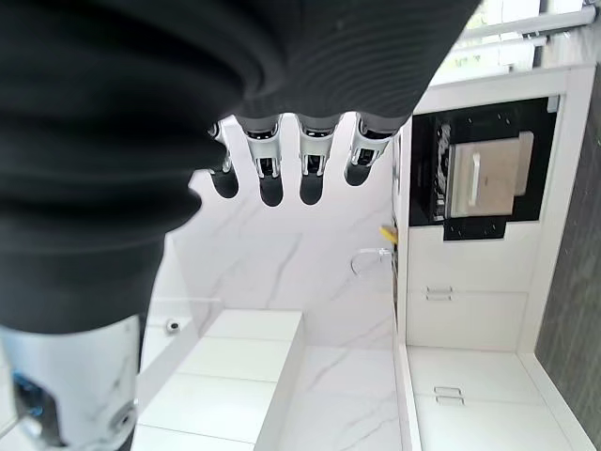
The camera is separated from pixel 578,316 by 1.33 m.
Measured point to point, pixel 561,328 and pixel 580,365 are 0.19 m apart.
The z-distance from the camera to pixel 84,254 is 0.05 m.
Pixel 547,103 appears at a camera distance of 1.23 m.
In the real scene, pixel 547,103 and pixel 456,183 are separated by 0.55 m, point to point.
